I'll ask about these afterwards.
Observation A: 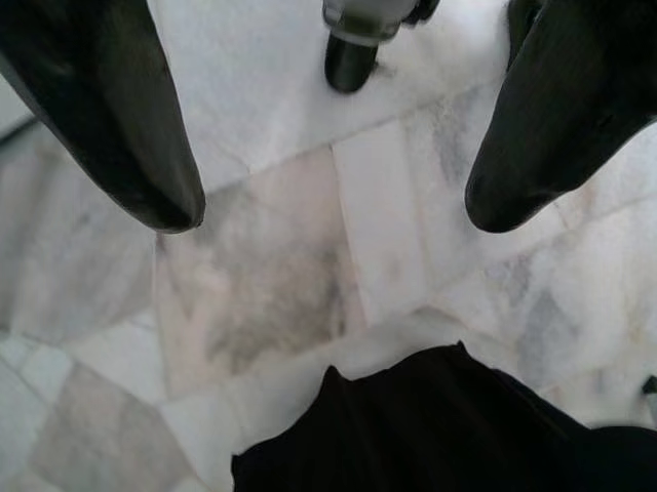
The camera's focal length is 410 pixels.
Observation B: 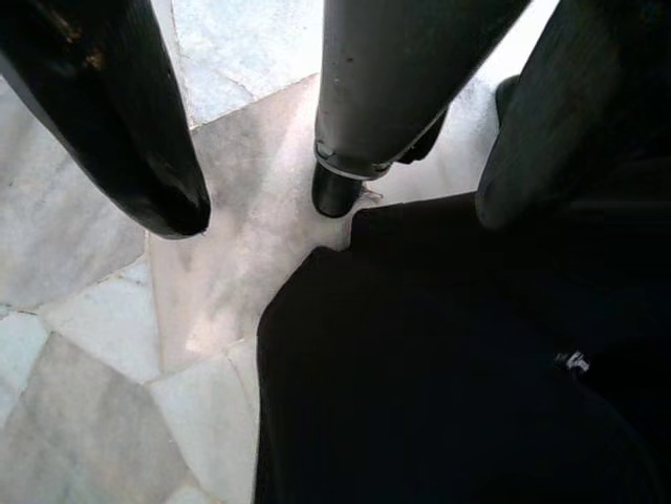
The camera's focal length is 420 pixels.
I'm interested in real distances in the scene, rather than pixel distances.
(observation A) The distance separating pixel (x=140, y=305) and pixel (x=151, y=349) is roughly 0.077 meters.
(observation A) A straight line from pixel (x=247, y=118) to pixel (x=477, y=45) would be 0.354 meters long.
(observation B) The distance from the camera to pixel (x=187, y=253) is 0.596 meters.
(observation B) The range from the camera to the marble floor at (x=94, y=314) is 0.594 meters.
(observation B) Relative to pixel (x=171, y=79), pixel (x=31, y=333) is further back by 0.515 meters.
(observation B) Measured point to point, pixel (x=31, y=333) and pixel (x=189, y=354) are 0.223 meters apart.
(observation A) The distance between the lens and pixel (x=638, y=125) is 0.066 meters.
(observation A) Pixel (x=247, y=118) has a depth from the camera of 0.604 meters.
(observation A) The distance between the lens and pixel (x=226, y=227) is 0.643 meters.
